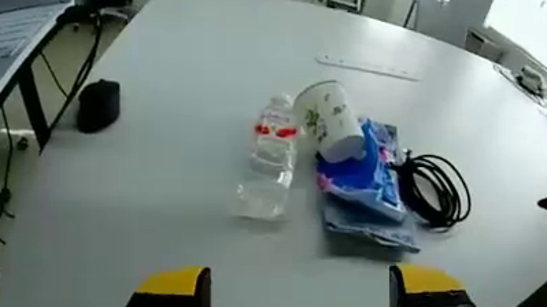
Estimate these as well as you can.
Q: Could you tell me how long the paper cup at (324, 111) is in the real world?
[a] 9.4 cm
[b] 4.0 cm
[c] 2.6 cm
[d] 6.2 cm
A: a
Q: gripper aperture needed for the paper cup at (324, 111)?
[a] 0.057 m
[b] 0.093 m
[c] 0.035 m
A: a
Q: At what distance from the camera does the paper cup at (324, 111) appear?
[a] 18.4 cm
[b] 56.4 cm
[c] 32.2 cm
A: c
